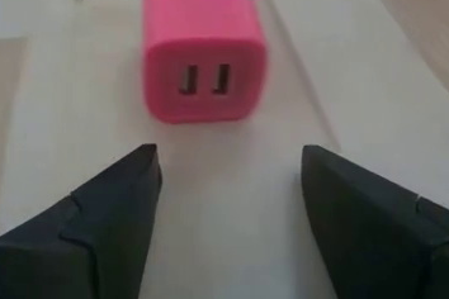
wrist view, how much up or down to line the jaws with the pink block? In m, please. Leave out the unit. Use signs: + is up.
+0.031
Tell me the along-axis distance from the gripper's tips to the pink block. In m, please. Leave out the unit.
0.008
how much do we shift the wrist sideways to center the fingers on the pink block
In m, please. Leave out the unit. Positive means right.
-0.007
